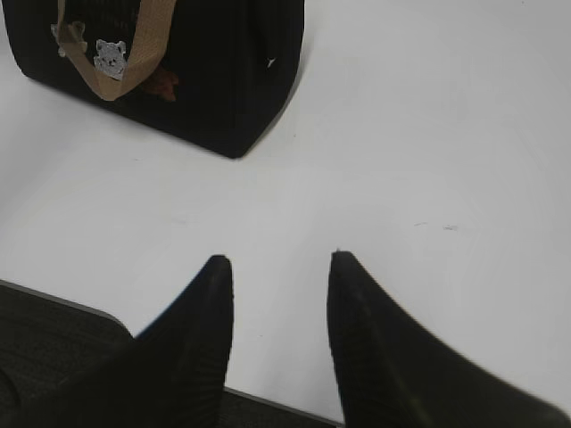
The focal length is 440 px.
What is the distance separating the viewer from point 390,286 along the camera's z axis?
355 mm

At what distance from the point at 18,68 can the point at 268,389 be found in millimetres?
412

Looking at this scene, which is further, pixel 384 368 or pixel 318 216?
pixel 318 216

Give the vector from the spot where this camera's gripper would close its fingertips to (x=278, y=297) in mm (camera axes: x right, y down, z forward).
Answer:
(-6, 53, 222)

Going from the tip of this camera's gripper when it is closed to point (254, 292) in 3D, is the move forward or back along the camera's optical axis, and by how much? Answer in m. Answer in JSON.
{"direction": "forward", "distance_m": 0.223}

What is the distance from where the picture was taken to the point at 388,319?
86 mm

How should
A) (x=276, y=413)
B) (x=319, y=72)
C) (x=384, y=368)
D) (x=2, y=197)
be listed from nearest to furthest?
(x=384, y=368) < (x=276, y=413) < (x=2, y=197) < (x=319, y=72)

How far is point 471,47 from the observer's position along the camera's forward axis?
549 millimetres

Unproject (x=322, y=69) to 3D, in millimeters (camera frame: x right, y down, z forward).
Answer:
(40, -148, 505)

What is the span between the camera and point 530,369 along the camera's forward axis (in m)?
0.326

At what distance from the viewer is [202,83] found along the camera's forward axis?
364 mm

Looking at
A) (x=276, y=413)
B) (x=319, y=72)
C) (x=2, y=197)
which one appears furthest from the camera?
(x=319, y=72)

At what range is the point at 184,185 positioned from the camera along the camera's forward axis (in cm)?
39.7

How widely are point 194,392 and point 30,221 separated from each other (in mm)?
355

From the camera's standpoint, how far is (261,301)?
1.116 ft

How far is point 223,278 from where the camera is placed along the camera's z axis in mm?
101

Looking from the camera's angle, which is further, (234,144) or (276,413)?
(234,144)

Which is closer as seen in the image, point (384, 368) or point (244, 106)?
point (384, 368)

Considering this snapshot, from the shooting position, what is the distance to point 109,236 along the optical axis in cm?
36.2

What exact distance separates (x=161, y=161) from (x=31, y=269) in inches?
5.44

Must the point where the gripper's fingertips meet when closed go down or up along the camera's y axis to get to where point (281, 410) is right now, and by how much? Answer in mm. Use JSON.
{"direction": "down", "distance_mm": 119}

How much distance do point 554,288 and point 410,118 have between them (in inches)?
8.31

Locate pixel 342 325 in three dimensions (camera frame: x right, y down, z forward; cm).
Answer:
(1.3, 3.0, 10.3)

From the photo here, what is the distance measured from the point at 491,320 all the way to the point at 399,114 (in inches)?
8.96

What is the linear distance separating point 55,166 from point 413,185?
1.082 ft

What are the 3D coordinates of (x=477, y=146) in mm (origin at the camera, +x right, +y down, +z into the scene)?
(196, -53, 453)

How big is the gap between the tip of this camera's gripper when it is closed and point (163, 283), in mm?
245
